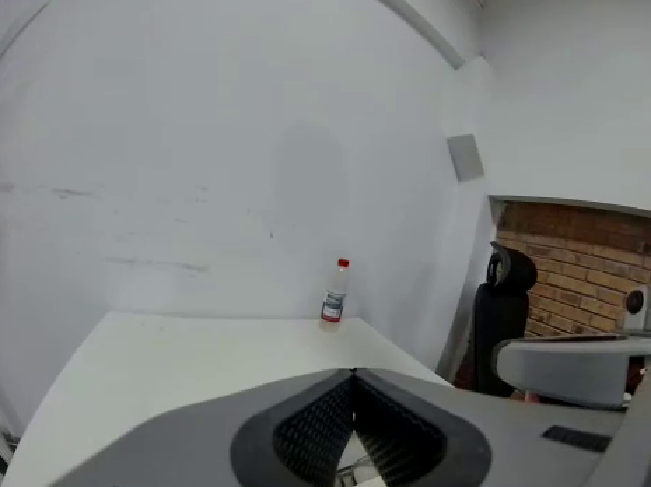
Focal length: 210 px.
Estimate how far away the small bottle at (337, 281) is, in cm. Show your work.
True size ≈ 19.5 cm
Edge pixels: (329, 320), (343, 259)
Size in the image = √((343 − 329)² + (320 − 259)²) = 63 px
Distance = focal length × true size ÷ size in the image = 210 × 19.5 ÷ 63 = 65.0 cm
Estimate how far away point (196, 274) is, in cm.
50.5
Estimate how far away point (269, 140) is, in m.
0.533
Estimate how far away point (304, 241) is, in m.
0.659
